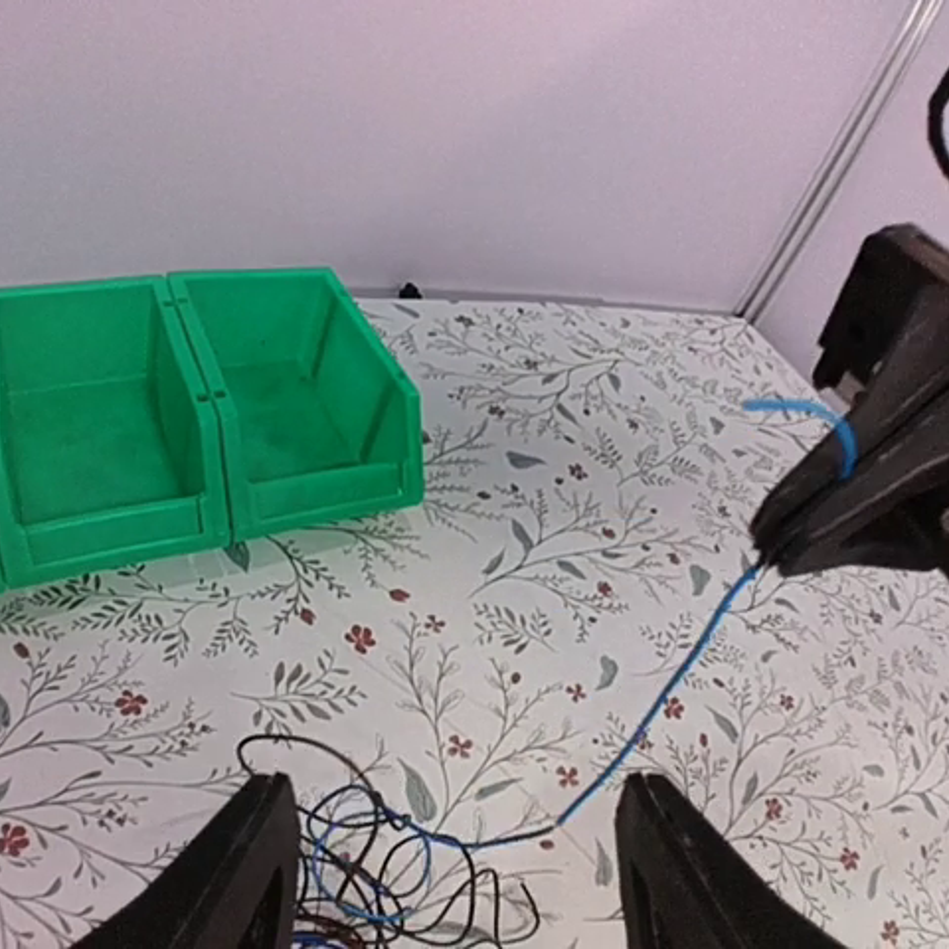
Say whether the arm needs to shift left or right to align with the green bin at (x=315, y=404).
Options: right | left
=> left
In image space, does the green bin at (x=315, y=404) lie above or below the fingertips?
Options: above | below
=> above
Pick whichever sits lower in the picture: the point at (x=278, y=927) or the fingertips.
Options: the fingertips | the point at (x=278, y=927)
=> the point at (x=278, y=927)
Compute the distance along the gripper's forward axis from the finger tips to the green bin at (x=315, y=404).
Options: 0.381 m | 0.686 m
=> 0.381 m
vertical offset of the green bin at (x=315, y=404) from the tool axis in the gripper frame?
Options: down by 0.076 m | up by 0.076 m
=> down by 0.076 m
